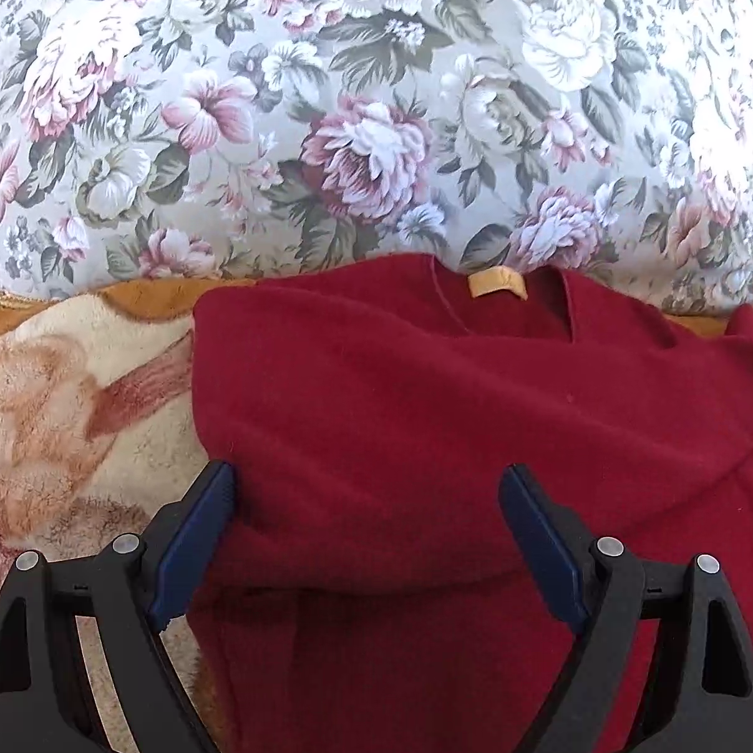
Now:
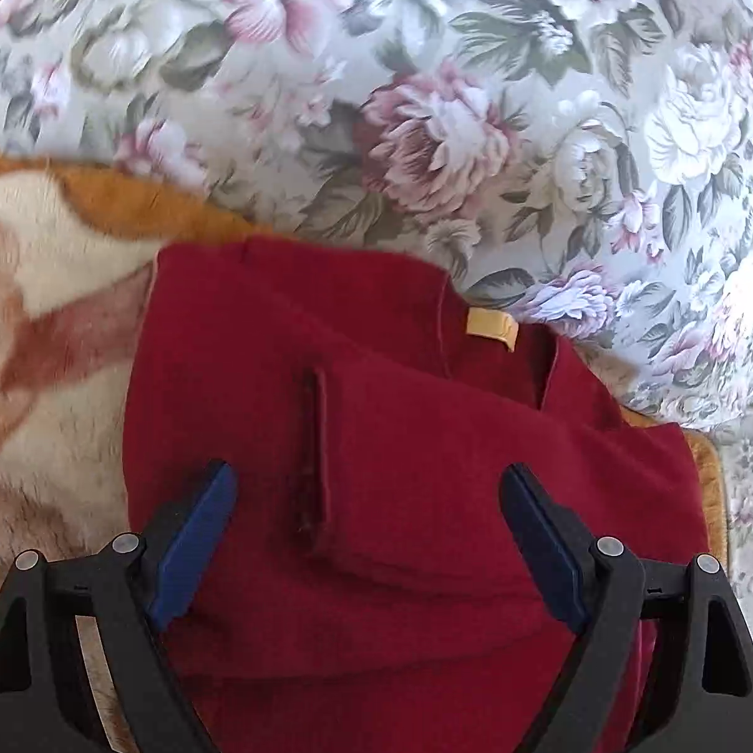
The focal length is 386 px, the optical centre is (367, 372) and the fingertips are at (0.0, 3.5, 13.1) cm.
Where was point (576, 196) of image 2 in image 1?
[499, 141]
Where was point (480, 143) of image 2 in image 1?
[398, 140]
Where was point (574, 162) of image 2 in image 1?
[481, 116]
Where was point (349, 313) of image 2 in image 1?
[356, 309]
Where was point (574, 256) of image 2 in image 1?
[531, 190]
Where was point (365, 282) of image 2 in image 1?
[363, 284]
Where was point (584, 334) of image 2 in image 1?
[585, 257]
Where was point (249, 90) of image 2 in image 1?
[216, 182]
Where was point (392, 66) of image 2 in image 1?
[305, 119]
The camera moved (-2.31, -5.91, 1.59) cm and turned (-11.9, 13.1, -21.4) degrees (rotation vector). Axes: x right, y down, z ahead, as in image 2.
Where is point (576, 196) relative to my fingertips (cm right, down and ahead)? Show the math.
In image 1: (499, 141)
Lens distortion: noticeable, but triangulation still works here
With the camera's turn undone = (499, 141) rotated by (11.9, -13.1, 21.4) degrees = (512, 98)
Disparity in y = 98 - 196 = -98 px
Pixels from centre = 98 - 372 = -274 px
Depth = (focal length * move down - pixels from centre * move ahead) / disparity = (386 * (-5.91) - (-274) * 1.59) / (-98) = (-2281.26 - (-435.66)) / (-98) = -1845.6 / (-98) = 18.8 cm
Right of the camera: about 12.4 cm
Down from the camera: about -10.5 cm
From the fingertips = (right, down, depth) - fingertips = (12.4, -10.5, 18.8) - (0.0, 3.5, 13.1) = (12.4, -14.0, 5.7) cm
Would the fingertips close on that exact spot? no
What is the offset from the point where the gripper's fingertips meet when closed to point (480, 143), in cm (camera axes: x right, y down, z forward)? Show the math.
In image 1: (398, 140)
Lens distortion: noticeable, but triangulation still works here
With the camera's turn undone = (398, 140) rotated by (11.9, -13.1, 21.4) degrees = (420, 38)
Disparity in y = 38 - 143 = -105 px
Pixels from centre = 38 - 372 = -334 px
Depth = (focal length * move down - pixels from centre * move ahead) / disparity = (386 * (-5.91) - (-334) * 1.59) / (-105) = (-2281.26 - (-531.06)) / (-105) = -1750.2 / (-105) = 16.7 cm
Right of the camera: about 5.8 cm
Down from the camera: about -11.8 cm
From the fingertips = (right, down, depth) - fingertips = (5.8, -11.8, 16.7) - (0.0, 3.5, 13.1) = (5.8, -15.3, 3.6) cm
Would the fingertips close on that exact spot? no
